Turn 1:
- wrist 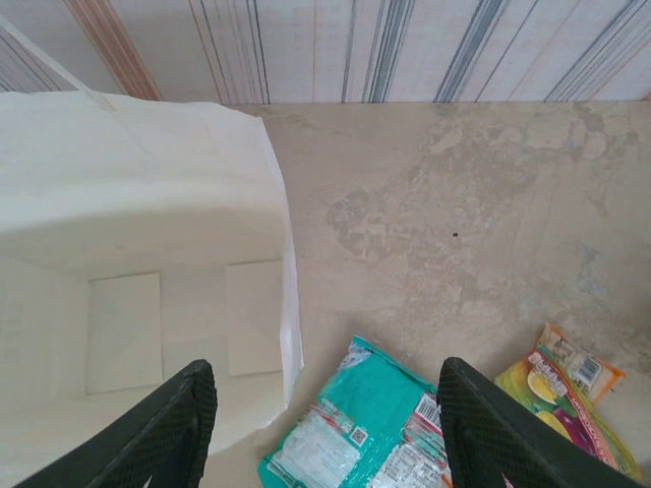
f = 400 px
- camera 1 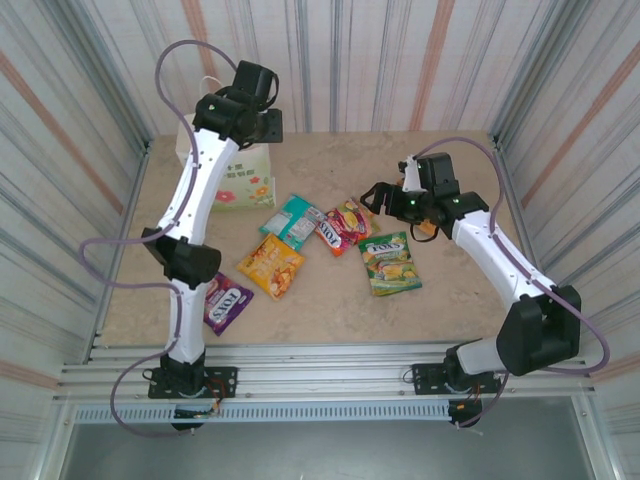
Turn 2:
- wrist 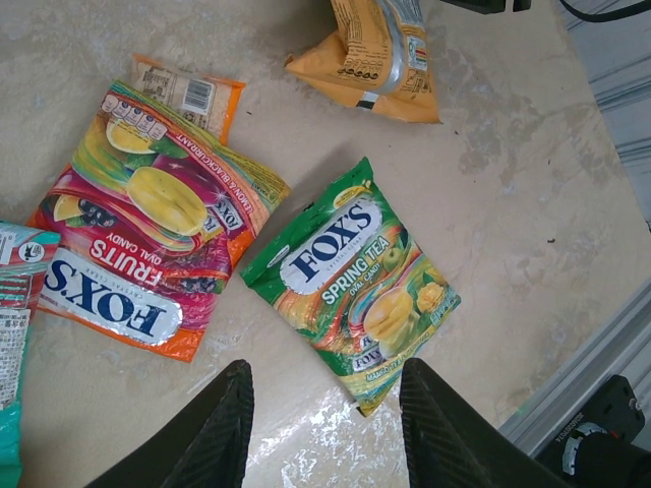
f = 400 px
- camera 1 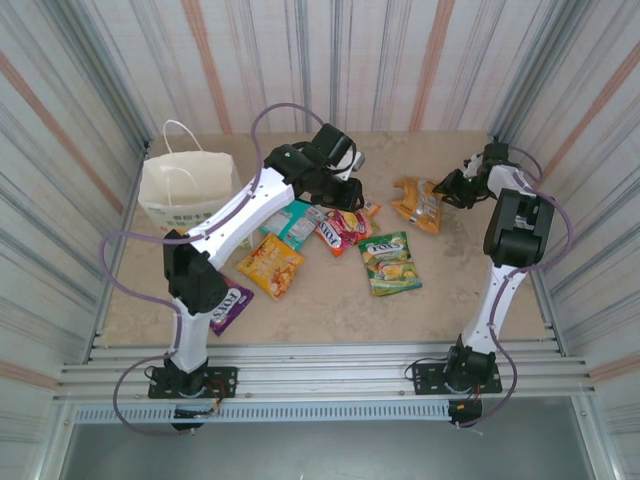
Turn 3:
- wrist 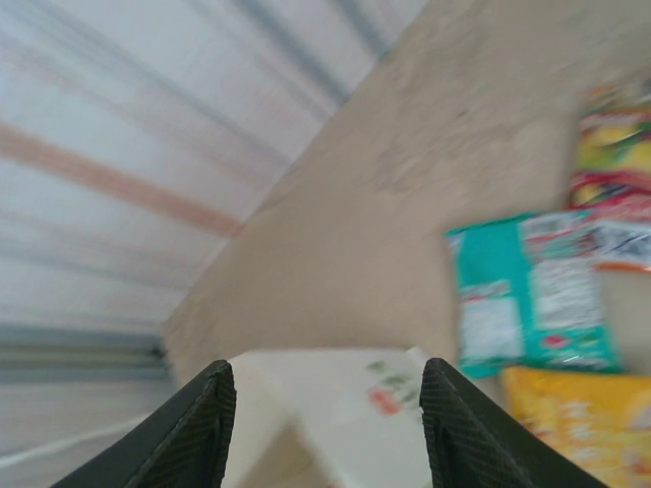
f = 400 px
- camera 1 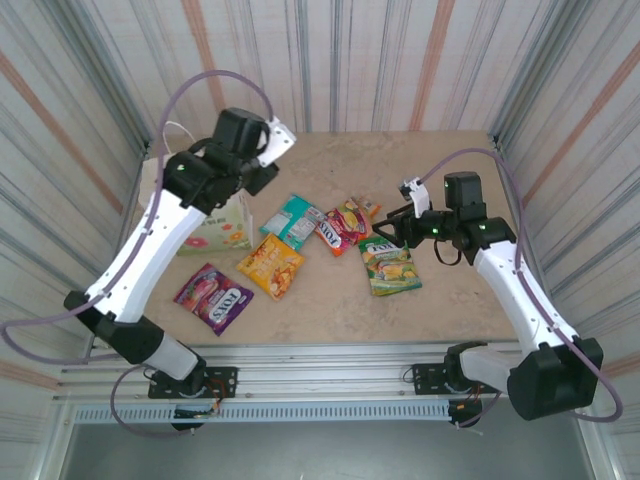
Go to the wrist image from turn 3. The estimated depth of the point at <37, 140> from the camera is 16.3 inches.
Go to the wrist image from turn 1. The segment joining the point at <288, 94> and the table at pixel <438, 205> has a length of 8.4 inches.
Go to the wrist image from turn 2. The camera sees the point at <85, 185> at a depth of 9.4 inches.
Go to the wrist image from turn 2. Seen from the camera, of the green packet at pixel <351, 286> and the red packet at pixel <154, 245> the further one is the green packet.
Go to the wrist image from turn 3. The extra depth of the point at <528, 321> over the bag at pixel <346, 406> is 4.3 inches.
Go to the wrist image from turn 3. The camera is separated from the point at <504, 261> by 14.8 inches.
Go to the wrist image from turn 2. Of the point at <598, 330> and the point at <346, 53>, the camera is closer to the point at <346, 53>.
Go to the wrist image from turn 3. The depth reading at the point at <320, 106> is 22.7 inches.
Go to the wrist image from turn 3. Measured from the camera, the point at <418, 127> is 20.1 inches away.
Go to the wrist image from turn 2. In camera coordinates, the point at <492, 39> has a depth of 15.9 inches.
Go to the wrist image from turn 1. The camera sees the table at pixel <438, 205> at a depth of 17.3 inches.
